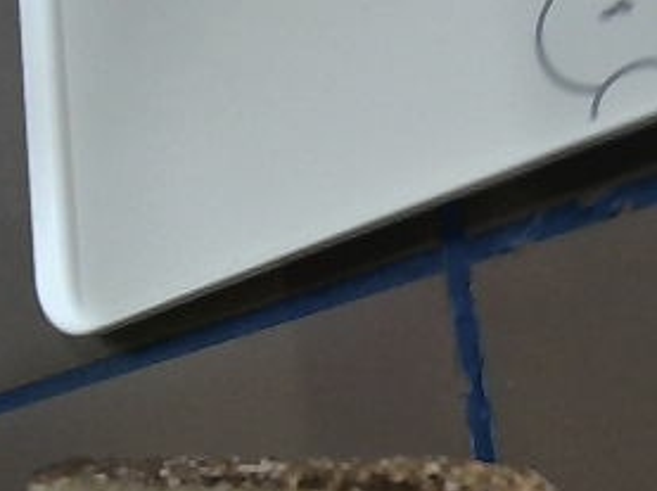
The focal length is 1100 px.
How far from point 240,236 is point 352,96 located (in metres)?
0.070

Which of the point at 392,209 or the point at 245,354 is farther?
the point at 245,354

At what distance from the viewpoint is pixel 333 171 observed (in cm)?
40.7

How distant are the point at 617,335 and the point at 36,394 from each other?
0.279 m

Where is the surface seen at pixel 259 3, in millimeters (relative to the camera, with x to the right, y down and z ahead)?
(-27, -96, 451)

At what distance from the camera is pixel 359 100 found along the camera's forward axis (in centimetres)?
40.6

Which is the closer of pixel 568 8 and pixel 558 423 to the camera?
pixel 558 423

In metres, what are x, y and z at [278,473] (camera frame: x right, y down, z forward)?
(-0.007, 0.032, 0.152)

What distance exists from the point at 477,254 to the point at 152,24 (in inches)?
8.11

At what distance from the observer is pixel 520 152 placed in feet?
1.170

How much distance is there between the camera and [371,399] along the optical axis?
14.83 inches

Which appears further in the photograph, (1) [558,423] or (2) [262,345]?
(2) [262,345]

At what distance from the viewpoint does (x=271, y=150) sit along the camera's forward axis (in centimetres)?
42.9

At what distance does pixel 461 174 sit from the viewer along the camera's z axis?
370mm

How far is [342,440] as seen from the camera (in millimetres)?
381

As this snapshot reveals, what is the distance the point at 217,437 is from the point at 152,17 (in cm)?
19.0

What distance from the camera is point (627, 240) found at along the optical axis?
32.8 cm

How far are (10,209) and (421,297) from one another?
24.5 cm

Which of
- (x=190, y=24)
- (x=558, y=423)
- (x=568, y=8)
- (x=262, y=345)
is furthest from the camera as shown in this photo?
(x=190, y=24)

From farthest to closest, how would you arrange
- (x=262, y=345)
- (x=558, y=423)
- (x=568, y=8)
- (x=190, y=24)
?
(x=190, y=24) → (x=262, y=345) → (x=568, y=8) → (x=558, y=423)

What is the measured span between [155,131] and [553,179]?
19.5 cm

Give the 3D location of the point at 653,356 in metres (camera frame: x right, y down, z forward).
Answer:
(0.095, 0.032, 0.315)

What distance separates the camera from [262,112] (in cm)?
43.7
